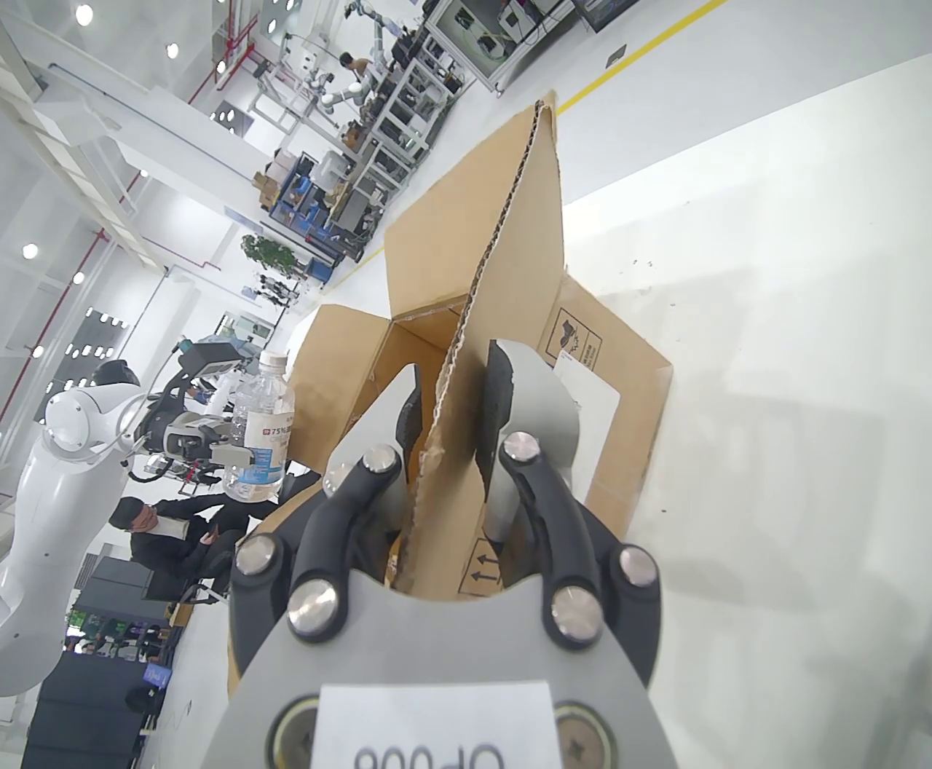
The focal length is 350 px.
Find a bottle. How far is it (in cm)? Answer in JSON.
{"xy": [263, 401], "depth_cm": 38.7}
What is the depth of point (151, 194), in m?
5.347
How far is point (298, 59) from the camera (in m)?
4.582
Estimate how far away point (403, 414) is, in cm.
10.1
